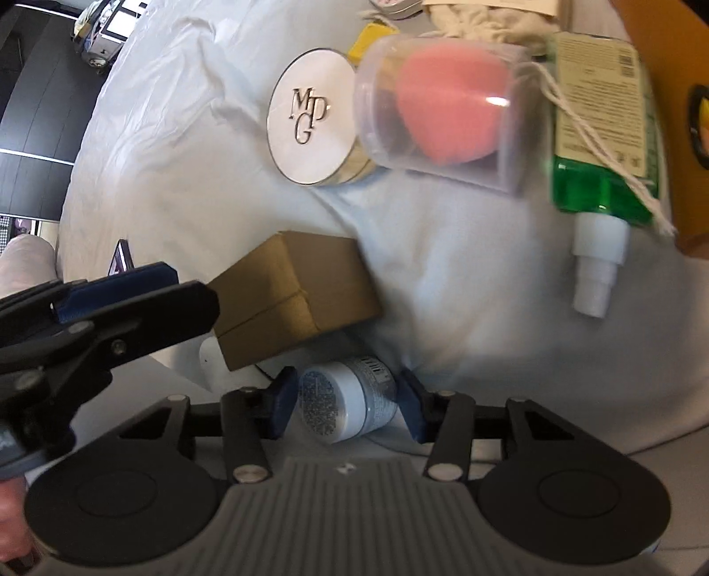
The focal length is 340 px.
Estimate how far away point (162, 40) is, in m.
0.420
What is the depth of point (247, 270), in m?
0.135
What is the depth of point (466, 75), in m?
0.093
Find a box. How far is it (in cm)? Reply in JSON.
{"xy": [292, 288], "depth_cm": 12.3}
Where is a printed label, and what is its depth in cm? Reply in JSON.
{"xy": [320, 402], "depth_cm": 12.7}
